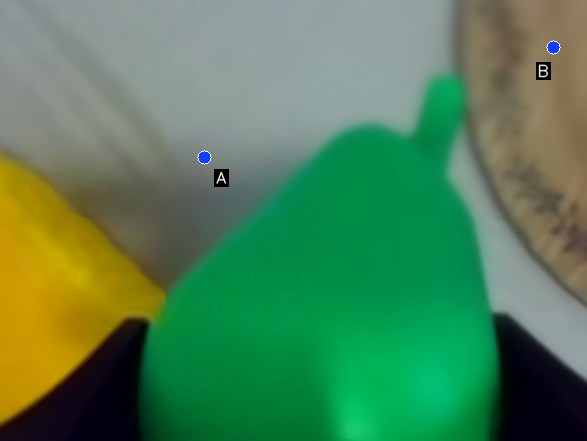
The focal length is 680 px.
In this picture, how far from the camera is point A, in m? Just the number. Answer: 0.393
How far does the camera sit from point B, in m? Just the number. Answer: 0.339
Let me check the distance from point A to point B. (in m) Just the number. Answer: 0.208
